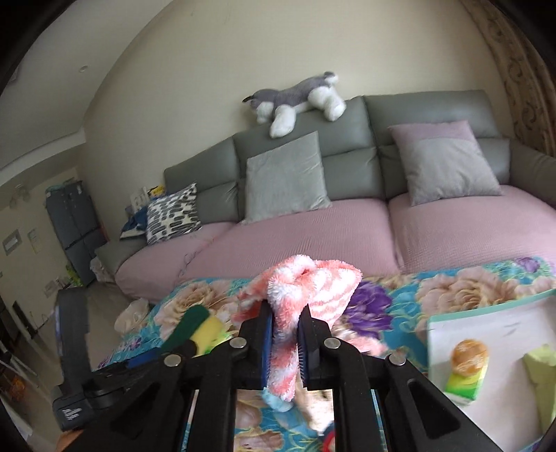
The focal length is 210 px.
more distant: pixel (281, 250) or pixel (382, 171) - pixel (382, 171)
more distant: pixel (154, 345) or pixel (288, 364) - pixel (154, 345)
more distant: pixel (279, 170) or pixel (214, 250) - pixel (279, 170)
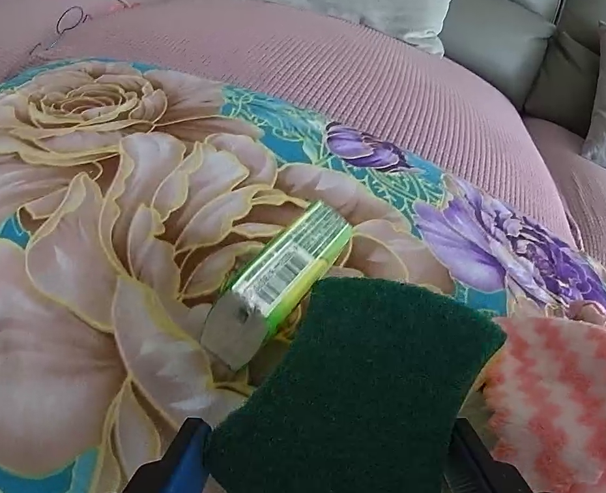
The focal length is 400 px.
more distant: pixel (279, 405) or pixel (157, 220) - pixel (157, 220)
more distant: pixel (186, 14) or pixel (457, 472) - pixel (186, 14)
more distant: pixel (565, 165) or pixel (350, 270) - pixel (565, 165)
